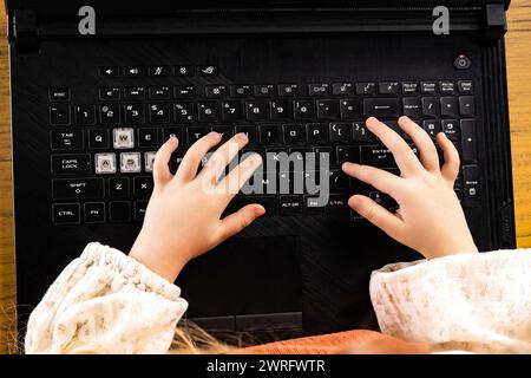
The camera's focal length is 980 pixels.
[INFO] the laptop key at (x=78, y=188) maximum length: 4 cm.
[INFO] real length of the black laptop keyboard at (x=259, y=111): 32 cm.
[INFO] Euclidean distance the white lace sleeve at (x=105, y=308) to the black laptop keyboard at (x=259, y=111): 19 cm.
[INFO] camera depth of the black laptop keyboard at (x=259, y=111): 73 cm.
